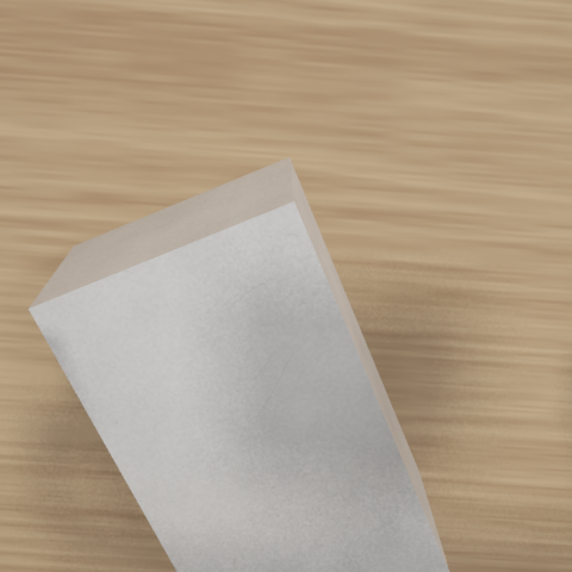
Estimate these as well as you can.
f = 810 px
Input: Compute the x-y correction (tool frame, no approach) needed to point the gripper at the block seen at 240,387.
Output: left: 1.5cm, then down: 2.3cm
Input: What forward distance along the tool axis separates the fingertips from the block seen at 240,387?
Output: 3.6cm
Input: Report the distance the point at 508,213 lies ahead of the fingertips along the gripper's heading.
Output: 7.3cm
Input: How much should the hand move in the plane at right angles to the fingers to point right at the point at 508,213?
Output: right: 4.4cm, then up: 0.1cm
